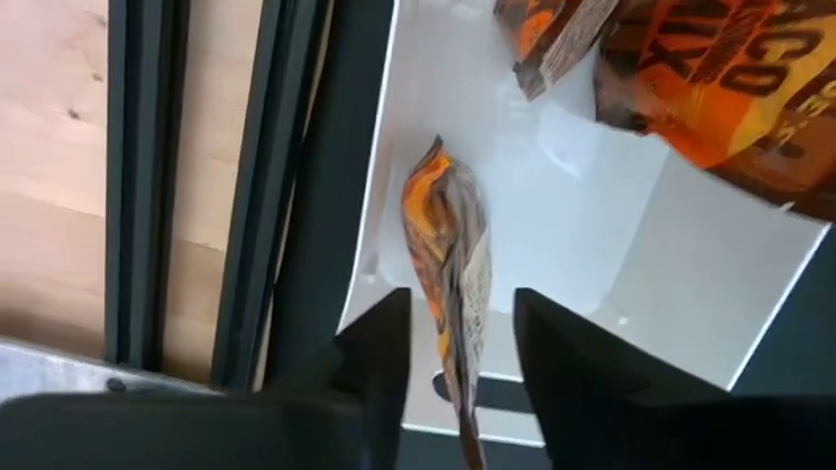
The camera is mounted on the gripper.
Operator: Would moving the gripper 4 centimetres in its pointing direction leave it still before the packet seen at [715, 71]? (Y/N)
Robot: N
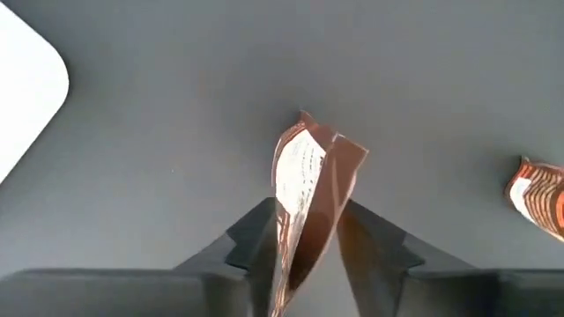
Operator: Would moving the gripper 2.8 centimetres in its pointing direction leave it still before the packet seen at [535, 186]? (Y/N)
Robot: Y
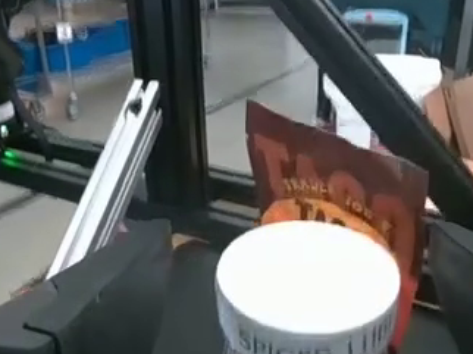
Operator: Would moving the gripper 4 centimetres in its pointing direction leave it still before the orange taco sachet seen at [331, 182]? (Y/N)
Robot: Y
